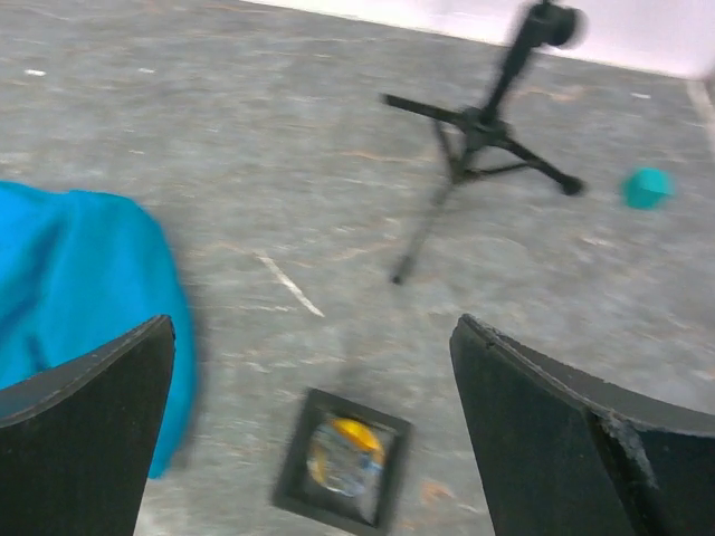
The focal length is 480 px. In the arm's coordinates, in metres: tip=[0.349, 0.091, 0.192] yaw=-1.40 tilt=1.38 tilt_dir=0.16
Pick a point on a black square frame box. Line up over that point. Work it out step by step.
Black square frame box: pixel (294, 501)
Going straight down, the gripper lands at: (297, 424)
Gap right in the image ≈ -0.001 m
Gap up in the image ≈ -0.041 m
Image right, in the arm's axes = (cos(yaw), sin(yaw)) = (cos(-1.40), sin(-1.40)) = (0.170, -0.985)
Image up, in the arm's axes = (-sin(yaw), cos(yaw)) = (0.985, 0.170)
Move = gap right * image right + gap up * image up = -0.001 * (0.170, -0.985) + (-0.041) * (0.985, 0.170) = (-0.041, -0.006) m
New position = tip + move = (0.349, 0.091) + (-0.041, -0.006) = (0.308, 0.085) m
Distance to move = sqrt((-0.041)^2 + (-0.006)^2) = 0.041 m
Lined up before moving (within 0.02 m)? 0.041 >= 0.02, so no
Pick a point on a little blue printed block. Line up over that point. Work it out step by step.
Little blue printed block: pixel (646, 189)
Going straight down, the gripper lands at: (297, 424)
Gap right in the image ≈ 0.282 m
Gap up in the image ≈ 0.189 m
Image right, in the arm's axes = (cos(yaw), sin(yaw)) = (cos(-1.40), sin(-1.40)) = (0.170, -0.985)
Image up, in the arm's axes = (-sin(yaw), cos(yaw)) = (0.985, 0.170)
Move = gap right * image right + gap up * image up = 0.282 * (0.170, -0.985) + 0.189 * (0.985, 0.170) = (0.234, -0.246) m
New position = tip + move = (0.349, 0.091) + (0.234, -0.246) = (0.583, -0.155) m
Distance to move = sqrt(0.234^2 + (-0.246)^2) = 0.340 m
Lined up before moving (within 0.02 m)? 0.340 >= 0.02, so no
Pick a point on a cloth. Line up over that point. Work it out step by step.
Cloth: pixel (5, 273)
Going straight down, the gripper lands at: (297, 424)
Gap right in the image ≈ -0.183 m
Gap up in the image ≈ 0.083 m
Image right, in the arm's axes = (cos(yaw), sin(yaw)) = (cos(-1.40), sin(-1.40)) = (0.170, -0.985)
Image up, in the arm's axes = (-sin(yaw), cos(yaw)) = (0.985, 0.170)
Move = gap right * image right + gap up * image up = -0.183 * (0.170, -0.985) + 0.083 * (0.985, 0.170) = (0.051, 0.194) m
New position = tip + move = (0.349, 0.091) + (0.051, 0.194) = (0.400, 0.285) m
Distance to move = sqrt(0.051^2 + 0.194^2) = 0.201 m
Lined up before moving (within 0.02 m)? 0.201 >= 0.02, so no
